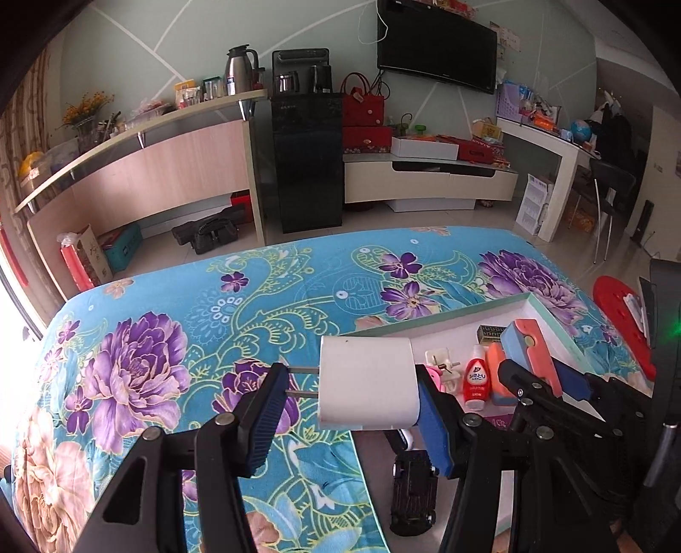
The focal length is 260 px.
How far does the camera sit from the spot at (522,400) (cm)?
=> 10.2
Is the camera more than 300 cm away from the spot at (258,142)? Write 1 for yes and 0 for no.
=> 0
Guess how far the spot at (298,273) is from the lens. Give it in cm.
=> 37.1
